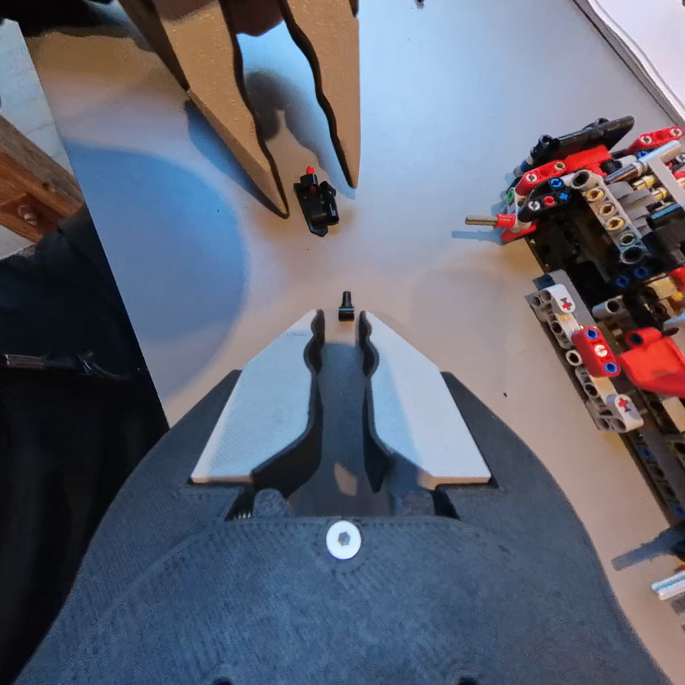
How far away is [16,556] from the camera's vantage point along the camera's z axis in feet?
0.43

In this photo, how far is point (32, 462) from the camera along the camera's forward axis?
14.4cm

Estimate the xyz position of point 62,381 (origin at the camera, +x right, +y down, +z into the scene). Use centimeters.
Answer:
(-16.4, 2.3, 16.9)

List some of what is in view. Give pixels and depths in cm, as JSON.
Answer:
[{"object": "tiny black pin", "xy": [345, 307], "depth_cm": 15.3}]

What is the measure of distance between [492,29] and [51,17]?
0.33 m

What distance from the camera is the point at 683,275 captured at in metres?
0.10

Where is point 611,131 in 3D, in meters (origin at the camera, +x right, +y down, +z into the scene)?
(0.130, -0.102, 0.139)

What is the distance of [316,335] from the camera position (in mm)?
118

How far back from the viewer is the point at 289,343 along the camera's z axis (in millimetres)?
108

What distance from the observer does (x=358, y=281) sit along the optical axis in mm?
162

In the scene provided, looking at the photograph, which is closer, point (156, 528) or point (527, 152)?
point (156, 528)

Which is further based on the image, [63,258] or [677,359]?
[63,258]

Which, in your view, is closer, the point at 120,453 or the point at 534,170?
the point at 534,170

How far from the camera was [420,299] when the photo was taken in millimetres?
158

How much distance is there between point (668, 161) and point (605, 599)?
0.20 meters

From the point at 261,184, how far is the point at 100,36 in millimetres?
207

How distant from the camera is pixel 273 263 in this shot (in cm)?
16.6

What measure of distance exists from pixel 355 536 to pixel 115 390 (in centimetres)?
21.2
